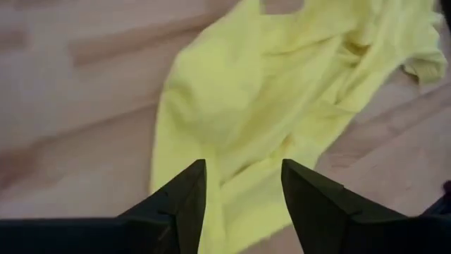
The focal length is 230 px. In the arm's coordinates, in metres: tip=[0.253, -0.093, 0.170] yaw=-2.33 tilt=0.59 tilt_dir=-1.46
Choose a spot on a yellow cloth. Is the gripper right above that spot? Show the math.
Yellow cloth: pixel (276, 76)
Where the gripper would land: (180, 157)
Error right in the picture ≈ 0.128 m
Error up in the picture ≈ 0.108 m
Picture right, in the arm's axes = (cos(yaw), sin(yaw)) = (cos(-2.33), sin(-2.33)) = (-0.688, -0.725)
Picture up, in the arm's axes = (-sin(yaw), cos(yaw)) = (0.725, -0.688)
Move = error right × picture right + error up × picture up = 0.128 × (-0.688, -0.725) + 0.108 × (0.725, -0.688) = (-0.010, -0.167) m
Goal = tip + move = (0.253, -0.093) + (-0.010, -0.167) = (0.243, -0.260) m
Length of the move = √((-0.010)² + (-0.167)²) = 0.167 m
Lined up (within 0.02 m)? 0.167 ≥ 0.02, so no
